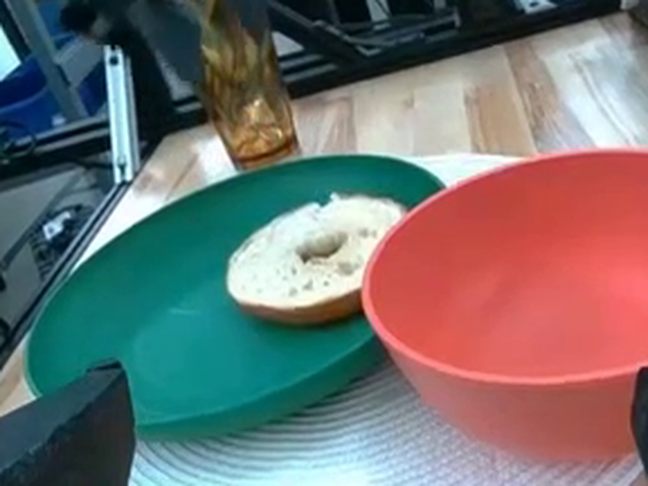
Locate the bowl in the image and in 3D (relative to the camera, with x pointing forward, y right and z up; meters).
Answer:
(583,293), at (0.328, 0.117, -0.023)

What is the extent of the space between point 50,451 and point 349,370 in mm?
251

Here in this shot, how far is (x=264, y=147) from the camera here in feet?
2.132

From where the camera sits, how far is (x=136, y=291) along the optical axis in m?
0.468

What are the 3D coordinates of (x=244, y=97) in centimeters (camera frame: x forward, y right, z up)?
(63.0, -6.9, 12.3)

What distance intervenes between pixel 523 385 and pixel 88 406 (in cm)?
15.7

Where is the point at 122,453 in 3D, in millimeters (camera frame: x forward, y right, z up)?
(96, -27, -28)

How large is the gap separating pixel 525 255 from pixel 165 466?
19.4 cm

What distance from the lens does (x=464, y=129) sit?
0.571 meters

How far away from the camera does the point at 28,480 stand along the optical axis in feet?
0.234

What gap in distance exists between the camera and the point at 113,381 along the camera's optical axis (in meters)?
0.095

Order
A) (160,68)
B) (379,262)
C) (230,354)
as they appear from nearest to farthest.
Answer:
(379,262), (230,354), (160,68)

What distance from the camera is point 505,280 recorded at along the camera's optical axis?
33.9cm

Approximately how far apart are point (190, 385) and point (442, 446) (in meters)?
0.146

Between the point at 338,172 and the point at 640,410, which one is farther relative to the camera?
the point at 338,172

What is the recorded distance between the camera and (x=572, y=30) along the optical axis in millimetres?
696

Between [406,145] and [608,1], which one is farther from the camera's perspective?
[608,1]

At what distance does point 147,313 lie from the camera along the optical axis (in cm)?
45.3
